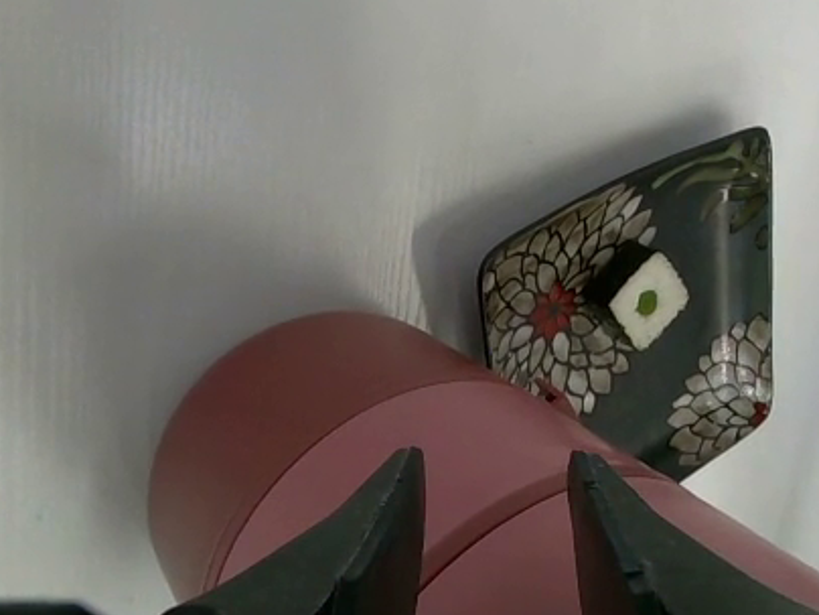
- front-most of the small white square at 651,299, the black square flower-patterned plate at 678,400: The small white square.
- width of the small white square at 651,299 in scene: 3.8 centimeters.
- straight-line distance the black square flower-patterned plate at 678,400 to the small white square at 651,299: 9.7 centimeters.
